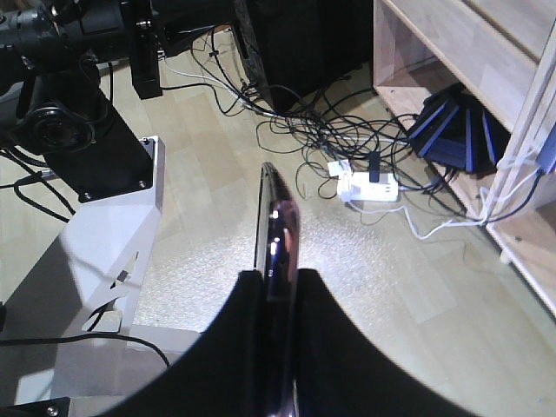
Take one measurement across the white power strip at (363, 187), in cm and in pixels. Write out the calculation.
Physical size ≈ 18.0 cm
Endpoints: (337, 187), (397, 187)
Size in pixels = 397 − 337 = 60 px
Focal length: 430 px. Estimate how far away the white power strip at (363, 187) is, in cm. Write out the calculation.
Distance = focal length × physical size / size in pixels = 430 × 18.0 / 60 = 129.0 cm
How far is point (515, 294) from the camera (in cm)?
110.6
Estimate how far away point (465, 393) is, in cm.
100.6
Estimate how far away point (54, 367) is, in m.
0.447
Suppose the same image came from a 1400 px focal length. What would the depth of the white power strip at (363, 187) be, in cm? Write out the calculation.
Distance = focal length × physical size / size in pixels = 1400 × 18.0 / 60 = 420.0 cm
